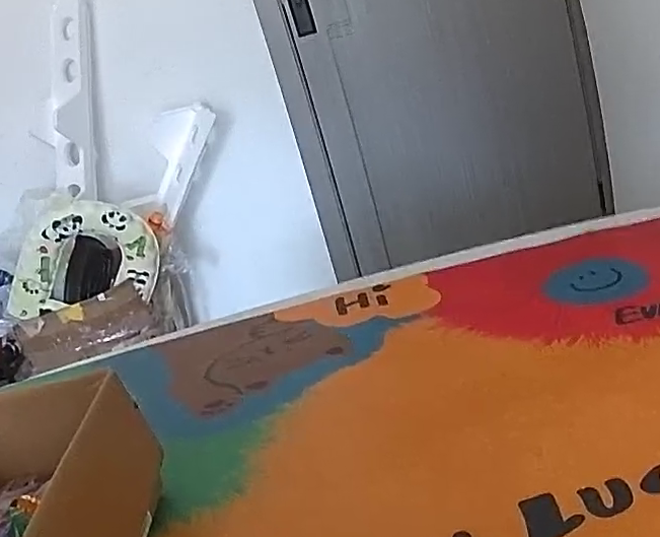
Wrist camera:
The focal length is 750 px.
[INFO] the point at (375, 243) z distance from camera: 7 ft
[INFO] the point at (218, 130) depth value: 7 ft
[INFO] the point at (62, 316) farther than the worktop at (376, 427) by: 4 ft
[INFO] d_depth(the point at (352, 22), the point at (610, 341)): 5 ft
